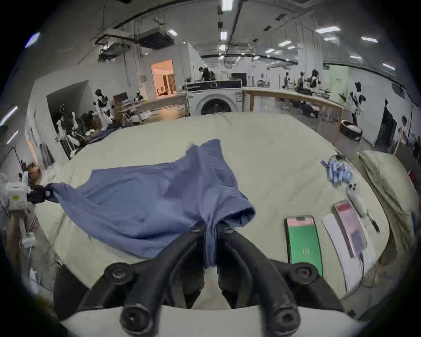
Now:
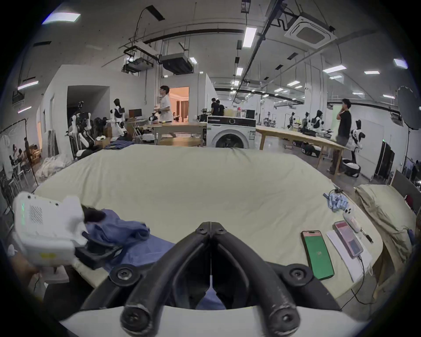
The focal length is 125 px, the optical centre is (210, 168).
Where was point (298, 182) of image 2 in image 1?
[291, 147]
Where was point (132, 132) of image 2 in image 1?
[120, 117]
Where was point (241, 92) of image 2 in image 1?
[230, 56]
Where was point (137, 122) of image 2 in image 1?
[124, 106]
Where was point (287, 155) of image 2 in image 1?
[279, 115]
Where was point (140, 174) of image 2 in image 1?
[113, 162]
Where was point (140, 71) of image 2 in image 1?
[117, 56]
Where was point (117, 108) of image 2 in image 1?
[100, 98]
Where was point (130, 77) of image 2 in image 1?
[108, 64]
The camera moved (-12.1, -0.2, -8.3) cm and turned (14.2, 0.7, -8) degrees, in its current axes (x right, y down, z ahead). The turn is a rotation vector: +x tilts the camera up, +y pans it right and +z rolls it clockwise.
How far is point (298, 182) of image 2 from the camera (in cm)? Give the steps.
Same point in image 1: (291, 147)
Lens distortion: too large to triangulate
Estimated depth ≈ 54.2 cm
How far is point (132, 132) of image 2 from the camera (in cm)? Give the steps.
Same point in image 1: (120, 117)
Lens distortion: too large to triangulate
Estimated depth ≈ 408.2 cm
